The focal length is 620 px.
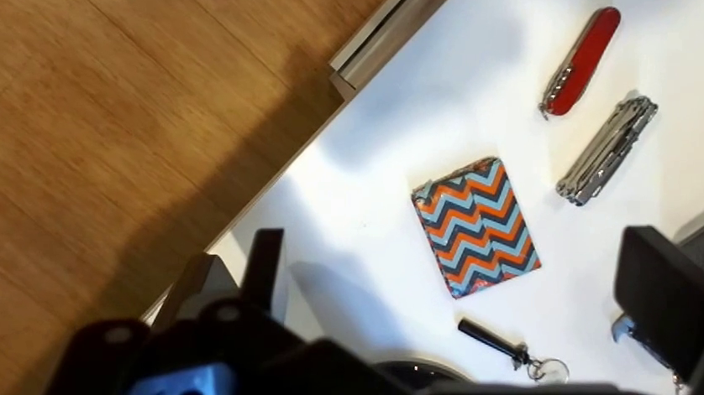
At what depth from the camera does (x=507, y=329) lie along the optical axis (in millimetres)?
543

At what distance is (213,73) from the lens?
117.9cm

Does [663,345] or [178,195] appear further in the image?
[178,195]

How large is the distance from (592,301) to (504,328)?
79mm

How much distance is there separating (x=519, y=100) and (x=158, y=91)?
0.865m

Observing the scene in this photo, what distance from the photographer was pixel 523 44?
48.3 centimetres

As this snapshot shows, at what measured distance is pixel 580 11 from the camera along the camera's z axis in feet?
1.575

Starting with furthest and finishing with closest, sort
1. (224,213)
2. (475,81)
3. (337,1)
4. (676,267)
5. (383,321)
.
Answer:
(224,213) → (337,1) → (383,321) → (475,81) → (676,267)

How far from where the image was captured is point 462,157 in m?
0.503

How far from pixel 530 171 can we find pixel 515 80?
0.250 feet

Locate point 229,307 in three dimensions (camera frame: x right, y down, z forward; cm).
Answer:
(-2.3, 2.1, 11.7)

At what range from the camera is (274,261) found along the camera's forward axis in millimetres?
139

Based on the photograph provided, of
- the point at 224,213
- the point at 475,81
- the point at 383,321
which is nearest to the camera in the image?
the point at 475,81

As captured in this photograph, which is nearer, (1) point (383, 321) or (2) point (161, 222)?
(1) point (383, 321)

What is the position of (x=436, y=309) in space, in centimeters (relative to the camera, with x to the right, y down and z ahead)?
(7.2, 9.6, 53.3)

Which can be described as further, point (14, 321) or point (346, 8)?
point (14, 321)

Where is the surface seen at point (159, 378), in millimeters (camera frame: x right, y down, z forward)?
(-34, 32, 108)

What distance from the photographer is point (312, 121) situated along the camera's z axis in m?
1.218

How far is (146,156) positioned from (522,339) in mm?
891

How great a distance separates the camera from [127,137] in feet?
3.932

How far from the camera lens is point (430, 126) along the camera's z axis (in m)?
0.494

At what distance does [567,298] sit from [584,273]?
0.084 feet

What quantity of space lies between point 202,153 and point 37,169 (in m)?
0.326
